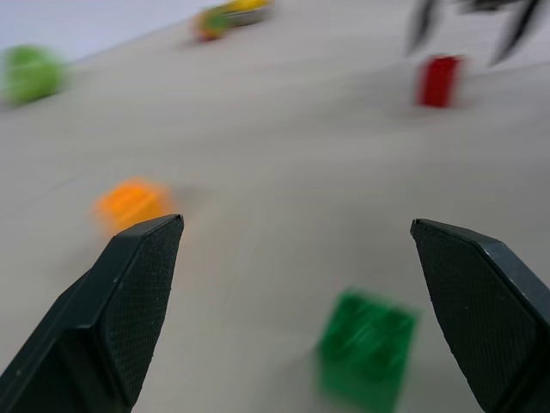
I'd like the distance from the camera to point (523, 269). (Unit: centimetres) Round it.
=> 7
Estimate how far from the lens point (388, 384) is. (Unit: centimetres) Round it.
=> 11
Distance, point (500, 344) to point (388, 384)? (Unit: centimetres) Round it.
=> 5
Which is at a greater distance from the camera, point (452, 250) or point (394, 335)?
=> point (394, 335)
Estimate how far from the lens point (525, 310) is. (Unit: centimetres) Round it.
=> 6
